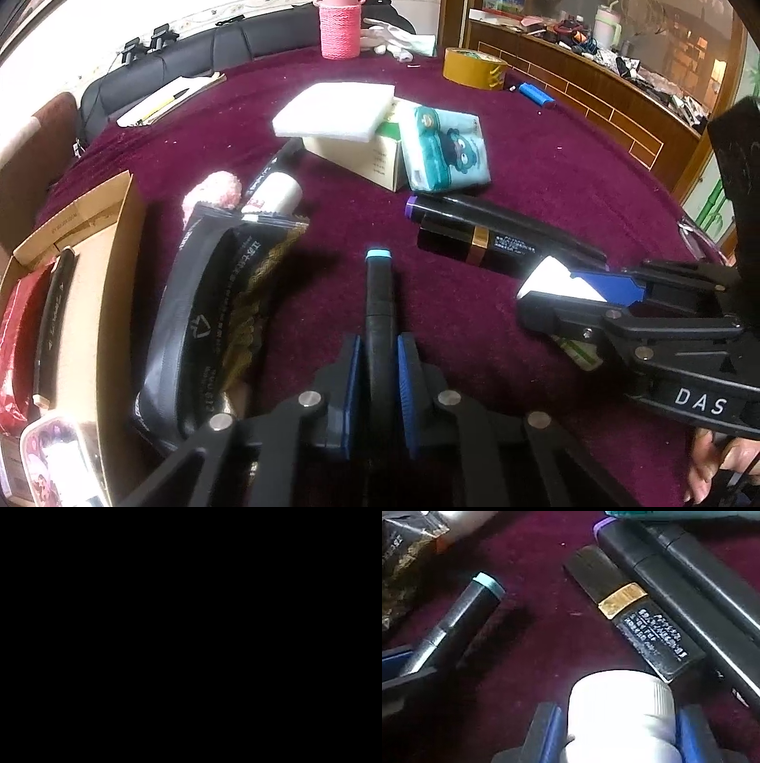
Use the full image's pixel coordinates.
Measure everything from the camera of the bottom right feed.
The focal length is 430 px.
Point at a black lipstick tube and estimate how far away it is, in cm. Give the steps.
Position in the image: (636, 620)
Edge pixels: (619, 632), (653, 600)
Size in pixels = √((653 - 619)² + (632 - 600)²) = 47 px
Actual size ≈ 1.6 cm
Depth = focal length × actual size / size in pixels = 430 × 1.6 / 47 = 14.6 cm
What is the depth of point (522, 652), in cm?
17.2
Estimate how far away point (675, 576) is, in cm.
15.6
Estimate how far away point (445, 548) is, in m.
0.212
